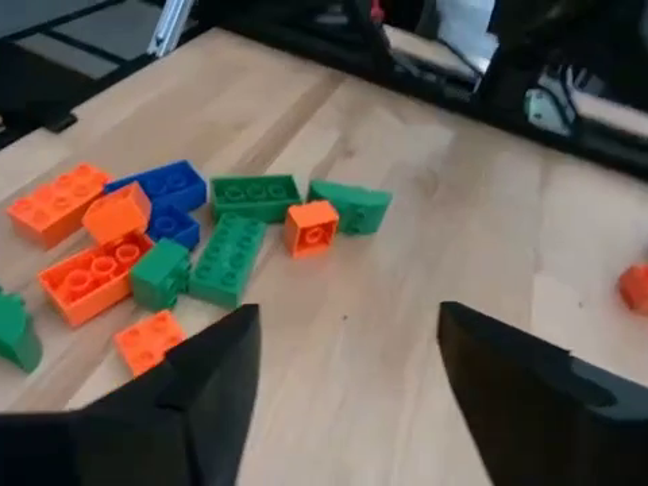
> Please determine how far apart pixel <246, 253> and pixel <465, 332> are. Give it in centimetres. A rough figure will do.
About 21 centimetres apart.
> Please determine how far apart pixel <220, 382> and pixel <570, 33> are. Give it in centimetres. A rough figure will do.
About 30 centimetres apart.
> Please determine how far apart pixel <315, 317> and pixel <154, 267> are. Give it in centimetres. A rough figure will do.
About 10 centimetres apart.
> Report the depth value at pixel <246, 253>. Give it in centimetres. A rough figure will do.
It's roughly 28 centimetres from the lens.
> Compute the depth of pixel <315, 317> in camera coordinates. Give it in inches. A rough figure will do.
Depth: 11 inches.
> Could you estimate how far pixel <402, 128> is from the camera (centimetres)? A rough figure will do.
I'd estimate 46 centimetres.
